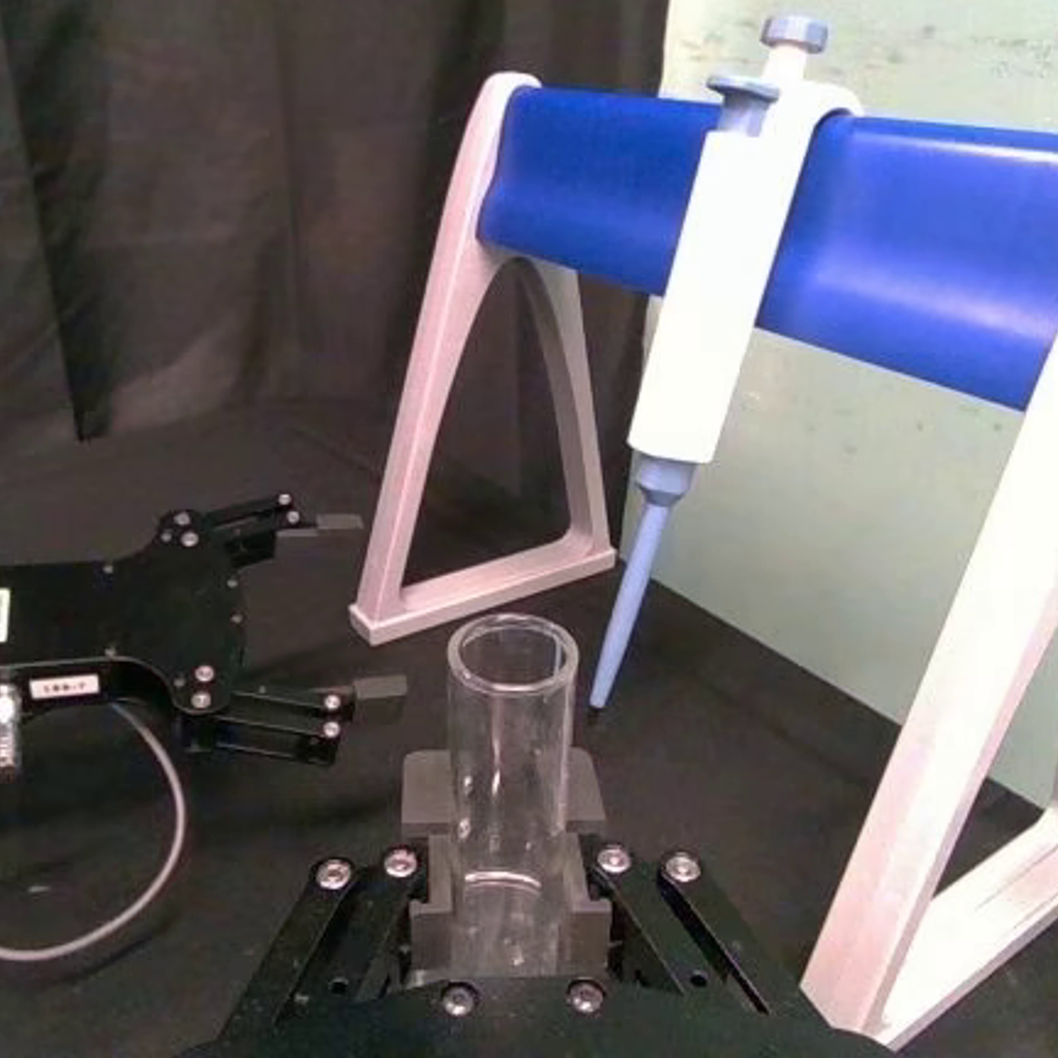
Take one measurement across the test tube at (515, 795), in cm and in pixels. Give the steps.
True span ≈ 1.6 cm
Endpoints: (454, 795), (564, 795)
Span in pixels = 564 − 454 = 110 px
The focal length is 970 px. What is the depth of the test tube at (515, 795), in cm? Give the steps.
Depth = focal length × true span / span in pixels = 970 × 1.6 / 110 = 14.1 cm
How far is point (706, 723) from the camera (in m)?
0.45
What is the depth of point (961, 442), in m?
0.69
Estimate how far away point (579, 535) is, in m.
0.58
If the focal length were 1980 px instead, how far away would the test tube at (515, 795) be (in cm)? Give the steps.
Depth = focal length × true span / span in pixels = 1980 × 1.6 / 110 = 28.8 cm
